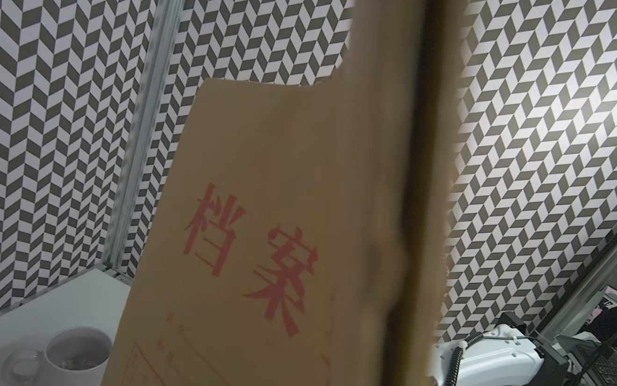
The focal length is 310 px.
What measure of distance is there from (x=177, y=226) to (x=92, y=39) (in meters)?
0.55

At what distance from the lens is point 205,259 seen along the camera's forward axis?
144mm

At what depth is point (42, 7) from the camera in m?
0.47

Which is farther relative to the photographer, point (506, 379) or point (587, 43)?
point (587, 43)

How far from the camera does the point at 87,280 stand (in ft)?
2.27

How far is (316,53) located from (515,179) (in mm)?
461

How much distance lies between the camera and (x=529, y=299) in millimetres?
678

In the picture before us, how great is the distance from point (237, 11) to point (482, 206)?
2.013ft

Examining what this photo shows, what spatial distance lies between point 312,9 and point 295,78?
116 millimetres

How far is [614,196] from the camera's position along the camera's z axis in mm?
621

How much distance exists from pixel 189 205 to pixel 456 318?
0.73 meters

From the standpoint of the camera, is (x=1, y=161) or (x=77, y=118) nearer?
(x=1, y=161)

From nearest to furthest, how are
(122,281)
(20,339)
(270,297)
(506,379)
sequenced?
(270,297)
(506,379)
(20,339)
(122,281)

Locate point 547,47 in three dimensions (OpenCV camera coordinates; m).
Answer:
(0.427, -0.238, 0.600)

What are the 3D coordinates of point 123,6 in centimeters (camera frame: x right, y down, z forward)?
(-31.4, -29.0, 58.8)

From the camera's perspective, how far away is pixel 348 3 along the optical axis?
2.097 ft

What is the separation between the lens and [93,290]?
0.68 meters

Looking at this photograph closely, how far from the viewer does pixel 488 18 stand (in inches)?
23.94

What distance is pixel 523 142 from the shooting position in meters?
0.63

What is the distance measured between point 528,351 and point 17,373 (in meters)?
0.71

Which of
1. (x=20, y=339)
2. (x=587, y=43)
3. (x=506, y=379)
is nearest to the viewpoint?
(x=506, y=379)

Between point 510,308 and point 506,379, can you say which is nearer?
point 506,379

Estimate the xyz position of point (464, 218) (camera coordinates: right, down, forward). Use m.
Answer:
(0.336, 0.055, 0.669)
